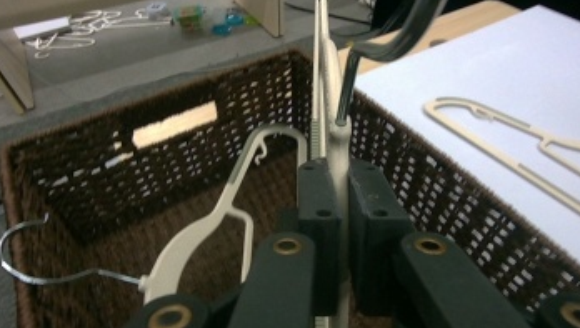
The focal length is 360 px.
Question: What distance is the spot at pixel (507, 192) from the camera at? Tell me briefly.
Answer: Estimated at 38cm.

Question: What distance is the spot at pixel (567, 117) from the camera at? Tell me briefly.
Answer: Estimated at 46cm.

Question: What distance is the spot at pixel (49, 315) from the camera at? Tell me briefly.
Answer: Estimated at 20cm.

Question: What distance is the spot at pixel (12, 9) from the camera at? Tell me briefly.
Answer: Estimated at 120cm.

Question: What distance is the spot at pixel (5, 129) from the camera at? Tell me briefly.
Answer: Estimated at 135cm.

